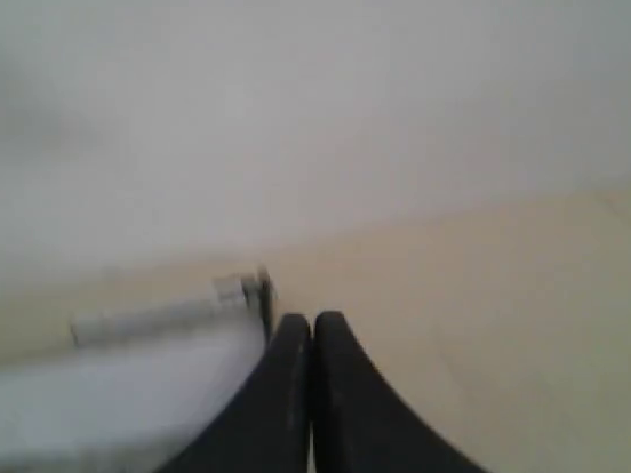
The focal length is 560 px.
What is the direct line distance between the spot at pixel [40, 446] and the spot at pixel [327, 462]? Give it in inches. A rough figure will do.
14
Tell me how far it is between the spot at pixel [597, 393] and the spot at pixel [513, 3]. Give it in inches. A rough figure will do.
12
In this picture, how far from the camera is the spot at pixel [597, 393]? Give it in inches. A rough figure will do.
15
